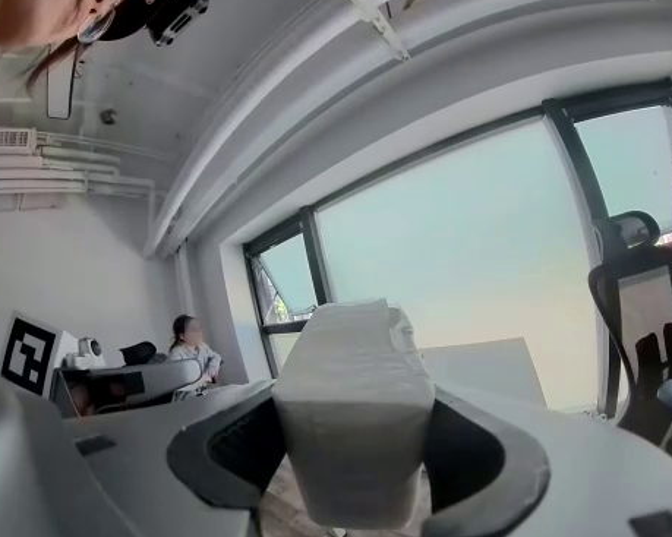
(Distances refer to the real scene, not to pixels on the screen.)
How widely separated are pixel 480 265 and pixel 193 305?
8.654 ft

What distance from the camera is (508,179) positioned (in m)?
0.889

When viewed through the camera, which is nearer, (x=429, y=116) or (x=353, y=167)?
(x=429, y=116)

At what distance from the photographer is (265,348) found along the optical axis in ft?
6.795

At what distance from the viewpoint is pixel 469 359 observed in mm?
663

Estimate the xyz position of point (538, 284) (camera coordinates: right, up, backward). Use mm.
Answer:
(993, -70, -840)

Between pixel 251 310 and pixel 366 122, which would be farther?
pixel 251 310

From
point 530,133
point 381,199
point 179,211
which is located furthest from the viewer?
point 179,211

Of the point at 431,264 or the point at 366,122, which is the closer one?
the point at 366,122

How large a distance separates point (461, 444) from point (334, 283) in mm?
1551

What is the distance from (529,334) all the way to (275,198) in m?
1.688

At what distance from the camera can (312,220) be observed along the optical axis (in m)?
1.610

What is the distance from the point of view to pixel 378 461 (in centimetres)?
7.6

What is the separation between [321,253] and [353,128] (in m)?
0.862

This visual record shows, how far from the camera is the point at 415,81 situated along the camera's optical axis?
805mm

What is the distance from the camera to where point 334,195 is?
1.469 m

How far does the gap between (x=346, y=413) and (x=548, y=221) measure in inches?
50.19

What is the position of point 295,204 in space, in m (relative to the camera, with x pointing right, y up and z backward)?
(-0.287, 0.448, -1.515)

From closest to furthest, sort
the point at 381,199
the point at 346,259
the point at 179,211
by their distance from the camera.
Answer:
the point at 381,199 < the point at 346,259 < the point at 179,211

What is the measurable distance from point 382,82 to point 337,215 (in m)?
0.879

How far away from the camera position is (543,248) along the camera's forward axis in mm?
813

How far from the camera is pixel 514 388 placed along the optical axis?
1.350 feet

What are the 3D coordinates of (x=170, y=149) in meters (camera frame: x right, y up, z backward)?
(-1.952, 1.390, -2.146)
